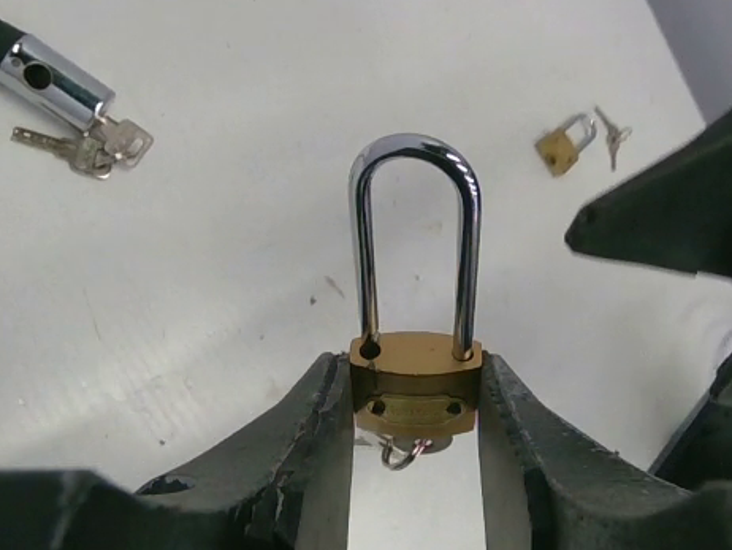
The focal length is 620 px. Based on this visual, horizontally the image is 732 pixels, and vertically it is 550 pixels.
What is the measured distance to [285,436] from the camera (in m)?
0.094

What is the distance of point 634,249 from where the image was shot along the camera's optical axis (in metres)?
0.175

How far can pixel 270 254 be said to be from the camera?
33.1 centimetres

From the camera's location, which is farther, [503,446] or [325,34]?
[325,34]

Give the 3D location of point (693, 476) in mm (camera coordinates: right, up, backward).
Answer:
(251, -155, -450)

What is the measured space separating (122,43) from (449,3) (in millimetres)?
241

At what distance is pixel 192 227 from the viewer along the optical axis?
313 mm

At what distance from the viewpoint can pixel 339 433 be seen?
0.117m

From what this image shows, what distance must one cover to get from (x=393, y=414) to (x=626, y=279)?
40.2 cm

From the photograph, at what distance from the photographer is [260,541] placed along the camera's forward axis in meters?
0.065

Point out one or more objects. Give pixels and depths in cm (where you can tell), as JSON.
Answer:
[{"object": "tall chrome shackle", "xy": [415, 162]}, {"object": "ring", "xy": [409, 457]}, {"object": "padlock", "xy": [415, 389], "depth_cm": 13.6}]

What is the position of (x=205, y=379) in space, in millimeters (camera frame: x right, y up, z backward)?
(-75, -49, -298)

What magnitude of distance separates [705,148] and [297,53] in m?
0.266

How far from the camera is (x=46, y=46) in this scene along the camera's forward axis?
0.916 ft

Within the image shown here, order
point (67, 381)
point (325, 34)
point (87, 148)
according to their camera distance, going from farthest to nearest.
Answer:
point (325, 34)
point (87, 148)
point (67, 381)

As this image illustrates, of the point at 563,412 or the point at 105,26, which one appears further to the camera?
the point at 563,412

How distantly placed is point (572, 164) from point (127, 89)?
0.315 meters

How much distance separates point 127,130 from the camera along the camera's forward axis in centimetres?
29.4
